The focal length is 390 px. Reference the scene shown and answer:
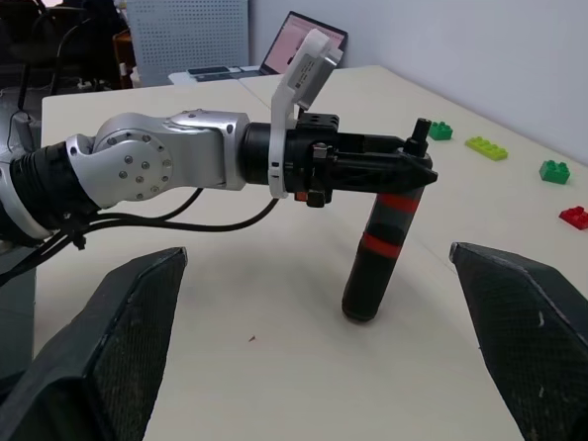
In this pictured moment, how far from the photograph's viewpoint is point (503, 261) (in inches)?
3.24

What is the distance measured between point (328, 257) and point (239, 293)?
0.101 meters

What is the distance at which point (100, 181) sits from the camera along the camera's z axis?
0.263 meters

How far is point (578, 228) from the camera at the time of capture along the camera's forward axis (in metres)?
0.485

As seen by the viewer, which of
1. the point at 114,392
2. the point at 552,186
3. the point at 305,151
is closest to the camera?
the point at 114,392

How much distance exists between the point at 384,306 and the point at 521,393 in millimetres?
286

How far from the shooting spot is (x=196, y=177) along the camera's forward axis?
0.281 meters

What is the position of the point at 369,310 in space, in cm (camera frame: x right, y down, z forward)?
(6.3, 7.6, 32.6)

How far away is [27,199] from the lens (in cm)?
25.8

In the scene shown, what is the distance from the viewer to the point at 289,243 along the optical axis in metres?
0.411

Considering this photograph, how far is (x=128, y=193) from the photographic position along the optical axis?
0.274 meters

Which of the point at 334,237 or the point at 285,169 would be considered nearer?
the point at 285,169

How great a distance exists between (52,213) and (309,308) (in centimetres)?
21.6

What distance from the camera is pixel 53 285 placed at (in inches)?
13.10

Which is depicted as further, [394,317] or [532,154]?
[532,154]

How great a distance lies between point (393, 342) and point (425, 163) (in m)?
0.152

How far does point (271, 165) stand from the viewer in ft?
0.877

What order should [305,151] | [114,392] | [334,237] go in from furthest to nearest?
[334,237] > [305,151] > [114,392]

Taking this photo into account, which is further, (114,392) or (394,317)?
(394,317)

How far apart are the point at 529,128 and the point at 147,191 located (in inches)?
27.33

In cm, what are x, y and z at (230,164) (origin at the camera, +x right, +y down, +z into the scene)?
(-4.5, -4.0, 27.7)

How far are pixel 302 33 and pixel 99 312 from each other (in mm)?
1286

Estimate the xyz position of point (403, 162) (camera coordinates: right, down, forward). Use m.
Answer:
(0.072, -0.038, 0.257)
